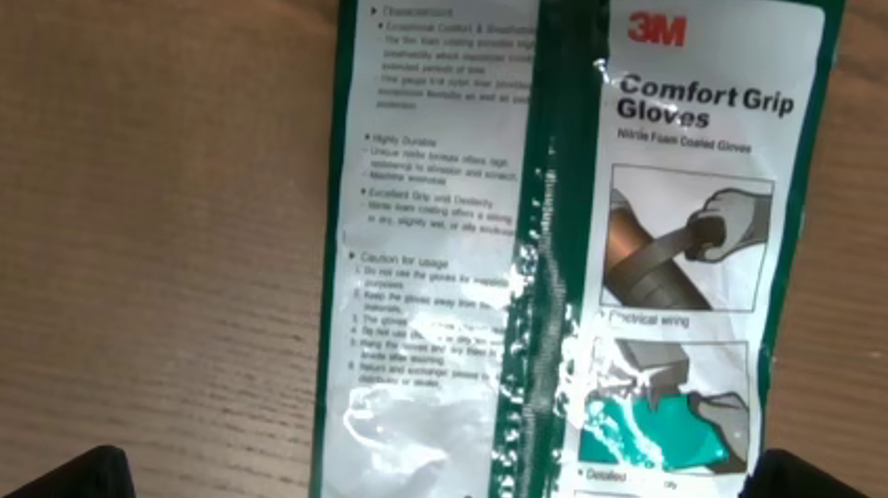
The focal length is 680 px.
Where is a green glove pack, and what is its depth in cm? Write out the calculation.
Position in the image: (591, 9)
Edge pixels: (330, 231), (790, 259)
Size in pixels = √((790 - 330)² + (259 - 231)²) = 461 px
True size ≈ 13.3 cm
Distance = focal length × true size / size in pixels = 680 × 13.3 / 461 = 19.6 cm
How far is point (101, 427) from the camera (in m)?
0.211
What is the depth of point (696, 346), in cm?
19.1
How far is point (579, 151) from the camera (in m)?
0.182
